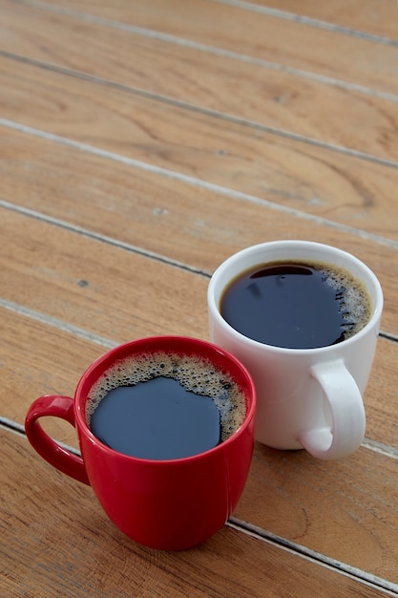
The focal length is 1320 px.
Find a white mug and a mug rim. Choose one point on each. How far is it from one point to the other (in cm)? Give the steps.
White mug: pixel (303, 374), depth: about 63.0 cm
Mug rim: pixel (165, 342), depth: about 65.1 cm
Gap across the image: about 6.8 cm
Depth gap = 65.1 - 63.0 = 2.1 cm
Straight-line distance = sqrt(gap across the image^2 + depth gap^2) = sqrt(6.8^2 + 2.1^2) = 7.1 cm
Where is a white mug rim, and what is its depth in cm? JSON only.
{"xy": [308, 246], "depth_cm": 69.0}
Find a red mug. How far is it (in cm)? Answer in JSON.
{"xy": [145, 481], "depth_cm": 59.5}
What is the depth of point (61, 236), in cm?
84.5
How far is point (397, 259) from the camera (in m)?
0.82
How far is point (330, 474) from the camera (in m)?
0.68
